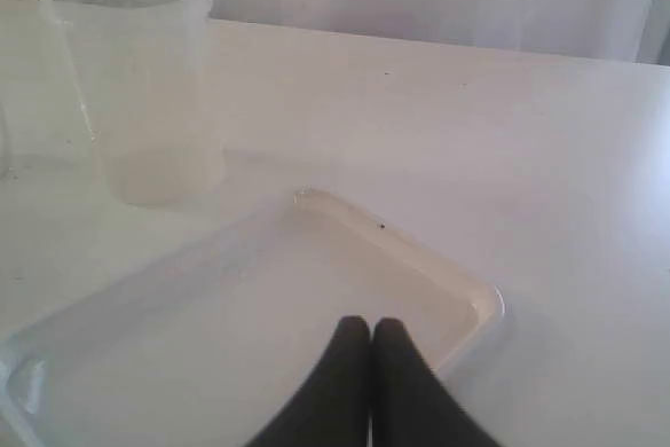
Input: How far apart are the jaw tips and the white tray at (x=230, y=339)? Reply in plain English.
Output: I estimate 7.4 inches.
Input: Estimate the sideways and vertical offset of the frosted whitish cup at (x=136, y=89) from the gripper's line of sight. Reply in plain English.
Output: I'd say 5.1 inches left and 1.3 inches up.
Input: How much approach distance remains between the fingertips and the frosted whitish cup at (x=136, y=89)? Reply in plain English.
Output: 9.1 inches ahead.
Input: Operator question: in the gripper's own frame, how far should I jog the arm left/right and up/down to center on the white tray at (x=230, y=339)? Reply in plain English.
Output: You'd move 2.7 inches left and 3.3 inches down.
